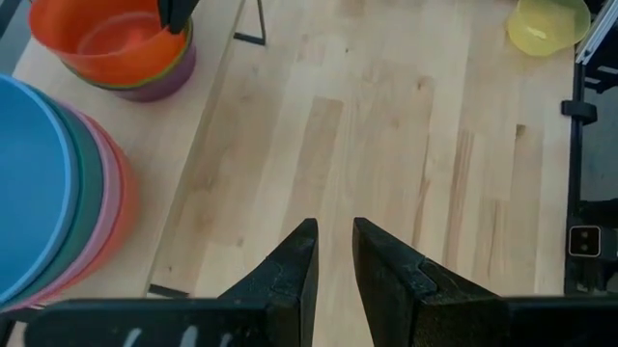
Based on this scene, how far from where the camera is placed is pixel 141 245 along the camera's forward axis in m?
0.288

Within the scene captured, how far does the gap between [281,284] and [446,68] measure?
1.794 feet

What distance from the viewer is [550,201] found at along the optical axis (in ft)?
1.565

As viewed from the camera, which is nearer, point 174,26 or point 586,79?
point 174,26

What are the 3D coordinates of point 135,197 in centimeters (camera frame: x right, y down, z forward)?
(-14.6, 1.7, 25.9)

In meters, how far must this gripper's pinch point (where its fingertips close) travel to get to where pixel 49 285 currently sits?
0.192

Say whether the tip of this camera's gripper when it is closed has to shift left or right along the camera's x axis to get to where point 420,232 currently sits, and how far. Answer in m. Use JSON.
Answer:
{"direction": "right", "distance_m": 0.149}

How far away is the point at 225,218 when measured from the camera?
441mm

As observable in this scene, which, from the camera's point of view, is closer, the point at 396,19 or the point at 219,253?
the point at 219,253

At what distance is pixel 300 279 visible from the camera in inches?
2.51

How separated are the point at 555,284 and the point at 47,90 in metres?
0.683

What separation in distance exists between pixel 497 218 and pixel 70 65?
544 mm

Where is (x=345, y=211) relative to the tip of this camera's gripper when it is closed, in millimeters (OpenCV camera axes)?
(39, 32, 345)

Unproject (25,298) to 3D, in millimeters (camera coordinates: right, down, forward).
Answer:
(-164, 70, 177)

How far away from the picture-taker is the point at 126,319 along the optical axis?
35mm

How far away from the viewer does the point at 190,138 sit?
0.313 meters

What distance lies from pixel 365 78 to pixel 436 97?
0.120 metres

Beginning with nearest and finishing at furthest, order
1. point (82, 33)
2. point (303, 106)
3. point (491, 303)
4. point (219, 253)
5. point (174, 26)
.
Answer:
point (491, 303) < point (174, 26) < point (82, 33) < point (219, 253) < point (303, 106)

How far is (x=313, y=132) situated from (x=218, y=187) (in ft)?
0.532

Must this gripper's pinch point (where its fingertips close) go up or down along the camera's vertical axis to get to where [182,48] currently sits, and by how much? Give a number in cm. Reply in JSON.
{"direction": "up", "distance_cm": 13.7}

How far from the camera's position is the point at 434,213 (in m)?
0.462

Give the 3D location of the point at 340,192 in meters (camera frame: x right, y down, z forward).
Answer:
(0.042, 0.023, 0.460)

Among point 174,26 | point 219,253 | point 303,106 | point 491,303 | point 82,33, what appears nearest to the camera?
point 491,303

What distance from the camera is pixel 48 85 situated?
1.024 ft

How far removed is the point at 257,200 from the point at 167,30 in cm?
25.3

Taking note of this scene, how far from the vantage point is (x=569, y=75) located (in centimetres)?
52.6
